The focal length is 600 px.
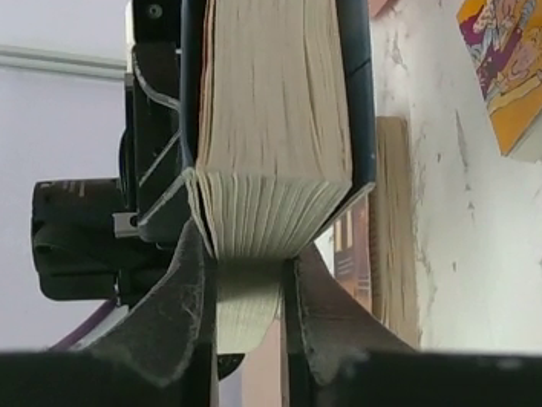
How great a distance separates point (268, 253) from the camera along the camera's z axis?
12.5cm

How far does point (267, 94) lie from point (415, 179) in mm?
366

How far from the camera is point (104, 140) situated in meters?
0.992

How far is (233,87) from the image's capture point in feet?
0.355

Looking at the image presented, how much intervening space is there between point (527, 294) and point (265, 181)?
0.272 metres

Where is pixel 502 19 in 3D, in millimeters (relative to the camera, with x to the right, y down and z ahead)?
(132, -105, 334)

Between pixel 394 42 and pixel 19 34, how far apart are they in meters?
0.674

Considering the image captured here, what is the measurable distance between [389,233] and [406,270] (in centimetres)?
3.0

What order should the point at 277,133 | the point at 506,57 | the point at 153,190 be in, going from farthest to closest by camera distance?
1. the point at 506,57
2. the point at 153,190
3. the point at 277,133

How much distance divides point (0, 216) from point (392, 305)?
68.8cm

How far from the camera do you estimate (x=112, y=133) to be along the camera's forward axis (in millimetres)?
997

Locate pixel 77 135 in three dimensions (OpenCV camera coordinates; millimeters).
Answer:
(-320, -113, 980)

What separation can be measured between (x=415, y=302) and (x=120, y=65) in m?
0.740

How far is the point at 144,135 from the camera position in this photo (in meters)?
0.269

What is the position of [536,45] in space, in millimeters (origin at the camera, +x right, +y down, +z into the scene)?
(134, -80, 297)

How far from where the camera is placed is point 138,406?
0.149 feet

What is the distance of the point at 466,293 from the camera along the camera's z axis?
15.29 inches

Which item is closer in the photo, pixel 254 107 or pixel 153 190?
pixel 254 107

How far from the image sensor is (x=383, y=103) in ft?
1.697

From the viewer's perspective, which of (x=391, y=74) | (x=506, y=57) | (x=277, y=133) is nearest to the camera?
(x=277, y=133)

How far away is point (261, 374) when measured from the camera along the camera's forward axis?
0.805m

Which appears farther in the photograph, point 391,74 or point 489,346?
point 391,74

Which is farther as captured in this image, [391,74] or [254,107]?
[391,74]
